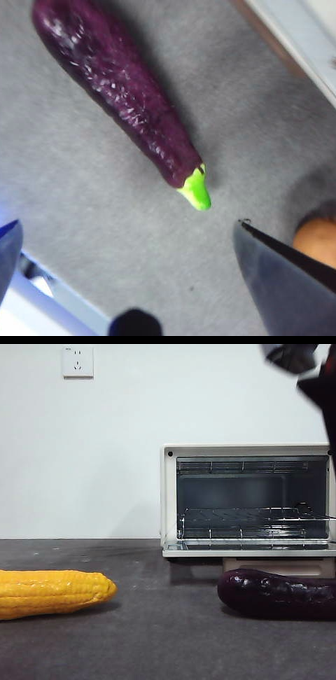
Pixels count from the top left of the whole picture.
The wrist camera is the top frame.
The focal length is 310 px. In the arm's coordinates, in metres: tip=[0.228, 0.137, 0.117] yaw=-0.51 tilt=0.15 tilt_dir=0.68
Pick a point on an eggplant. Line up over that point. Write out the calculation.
Eggplant: pixel (117, 90)
Where the gripper would land: (121, 167)
Gap right in the image: about -0.004 m
Gap up in the image: about 0.058 m
Image right, in the arm's axes = (cos(yaw), sin(yaw)) = (cos(-0.51), sin(-0.51)) = (0.873, -0.488)
Image up, in the arm's axes = (-sin(yaw), cos(yaw)) = (0.488, 0.873)
Move = gap right * image right + gap up * image up = -0.004 * (0.873, -0.488) + 0.058 * (0.488, 0.873) = (0.025, 0.053) m
Goal = tip + move = (0.228, 0.137) + (0.025, 0.053) = (0.253, 0.190) m
Length of the move = sqrt(0.025^2 + 0.053^2) = 0.059 m
Lined up already (within 0.02 m)? 0.059 >= 0.02, so no
